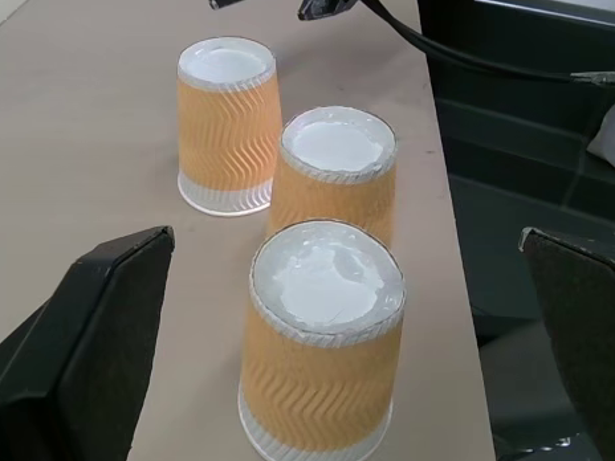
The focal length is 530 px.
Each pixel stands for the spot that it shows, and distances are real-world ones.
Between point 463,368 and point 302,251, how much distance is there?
110mm

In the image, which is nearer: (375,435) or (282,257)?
(282,257)

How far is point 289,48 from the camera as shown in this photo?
0.45m

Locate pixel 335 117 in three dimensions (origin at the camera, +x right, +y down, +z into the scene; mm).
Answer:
(13, -52, 240)

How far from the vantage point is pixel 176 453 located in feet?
0.69

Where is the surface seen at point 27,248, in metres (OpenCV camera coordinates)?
(-0.155, 0.010, 0.286)

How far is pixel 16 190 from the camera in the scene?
31.8 cm

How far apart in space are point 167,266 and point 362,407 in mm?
113

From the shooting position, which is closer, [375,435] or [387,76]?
[375,435]

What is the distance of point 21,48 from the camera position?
1.449 ft

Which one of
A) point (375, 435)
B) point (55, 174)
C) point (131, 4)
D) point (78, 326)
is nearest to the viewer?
point (78, 326)

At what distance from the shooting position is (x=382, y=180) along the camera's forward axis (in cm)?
22.4

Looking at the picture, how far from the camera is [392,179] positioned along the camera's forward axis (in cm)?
23.3

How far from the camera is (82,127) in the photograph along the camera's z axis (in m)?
0.36

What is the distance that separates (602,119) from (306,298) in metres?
1.13

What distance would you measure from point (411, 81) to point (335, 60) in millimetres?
68

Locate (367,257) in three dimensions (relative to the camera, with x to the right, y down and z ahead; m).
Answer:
(0.020, 0.009, 0.179)

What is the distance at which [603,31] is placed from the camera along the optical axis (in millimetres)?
1001

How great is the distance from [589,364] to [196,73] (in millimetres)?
231

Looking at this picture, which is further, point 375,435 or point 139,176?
point 139,176

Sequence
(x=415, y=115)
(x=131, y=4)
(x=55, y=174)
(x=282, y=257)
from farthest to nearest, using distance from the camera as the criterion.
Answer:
(x=131, y=4)
(x=415, y=115)
(x=55, y=174)
(x=282, y=257)

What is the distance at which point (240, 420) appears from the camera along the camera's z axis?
0.22 meters

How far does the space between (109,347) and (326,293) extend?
0.10 meters
